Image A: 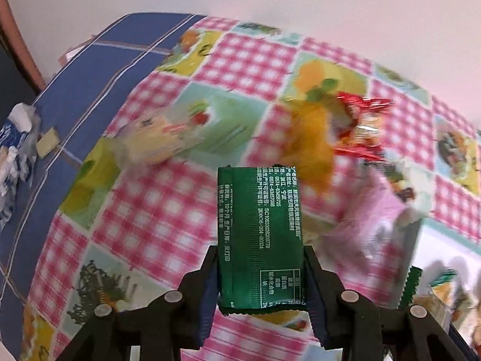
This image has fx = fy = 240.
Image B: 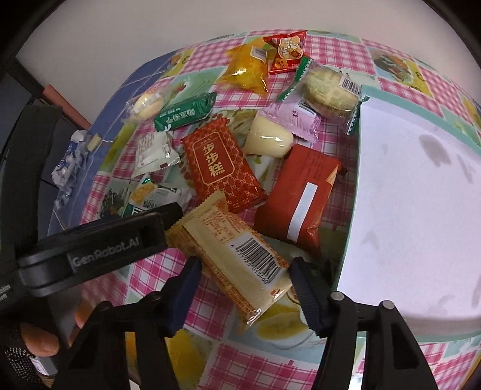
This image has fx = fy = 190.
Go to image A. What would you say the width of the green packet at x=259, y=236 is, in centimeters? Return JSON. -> {"answer_cm": 4.0}
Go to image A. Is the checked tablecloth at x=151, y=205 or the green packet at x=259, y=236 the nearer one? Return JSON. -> {"answer": "green packet"}
